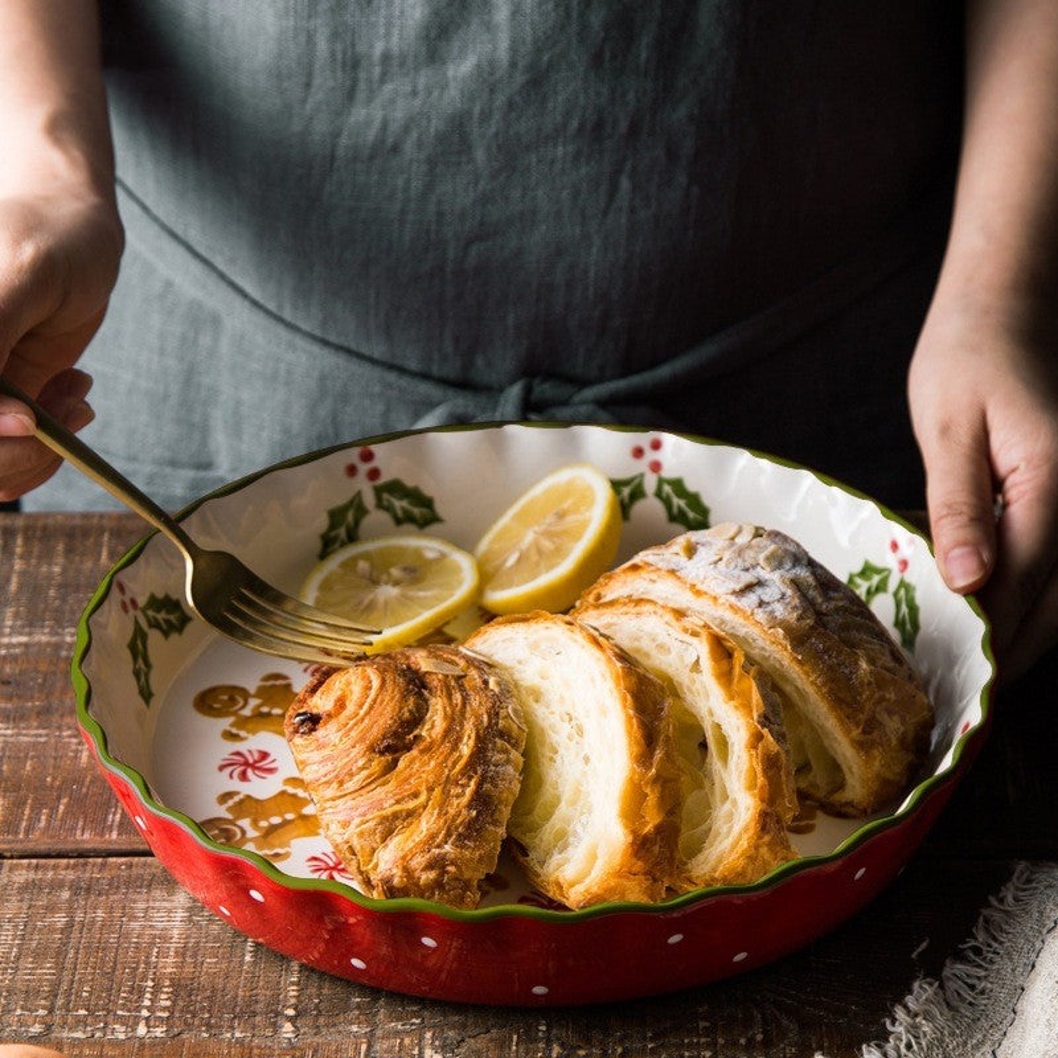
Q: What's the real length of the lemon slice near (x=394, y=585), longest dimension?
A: Approx. 5.5 centimetres.
